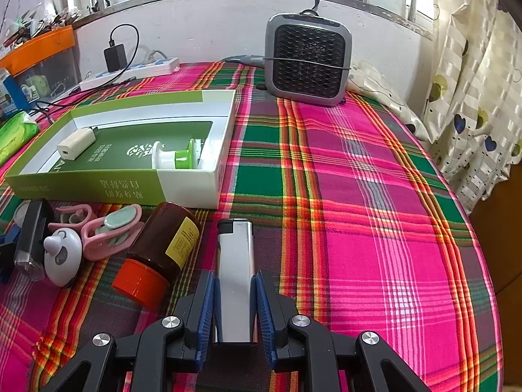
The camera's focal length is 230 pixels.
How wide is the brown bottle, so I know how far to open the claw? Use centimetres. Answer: 2.8 centimetres.
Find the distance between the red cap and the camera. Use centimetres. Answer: 10.1 centimetres.
